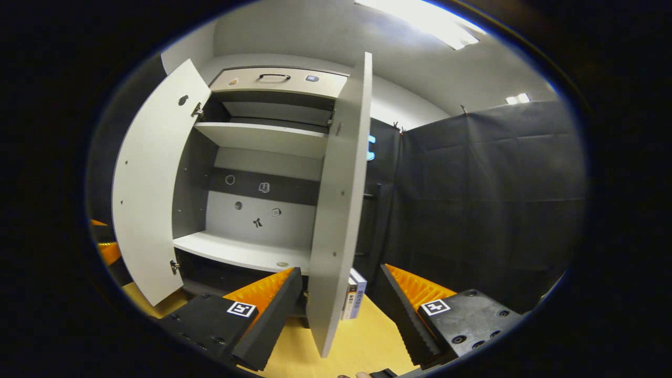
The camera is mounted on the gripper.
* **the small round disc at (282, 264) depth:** 454 mm
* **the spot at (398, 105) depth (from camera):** 1494 mm
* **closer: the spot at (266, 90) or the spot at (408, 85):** the spot at (266, 90)
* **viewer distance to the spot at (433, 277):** 748 mm
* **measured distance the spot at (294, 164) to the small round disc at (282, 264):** 447 mm
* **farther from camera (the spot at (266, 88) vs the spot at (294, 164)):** the spot at (294, 164)
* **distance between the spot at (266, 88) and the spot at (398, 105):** 1572 mm
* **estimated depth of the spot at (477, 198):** 644 mm
